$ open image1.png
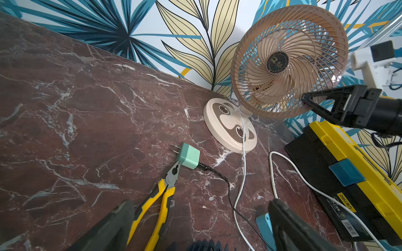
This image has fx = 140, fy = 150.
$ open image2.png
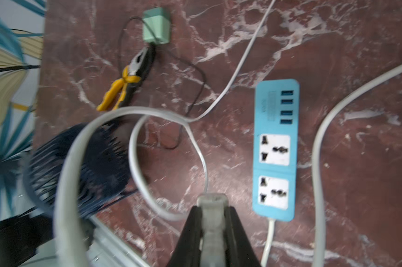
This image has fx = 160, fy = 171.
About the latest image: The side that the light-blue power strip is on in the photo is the right.
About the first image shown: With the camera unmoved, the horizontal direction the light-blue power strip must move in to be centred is left.
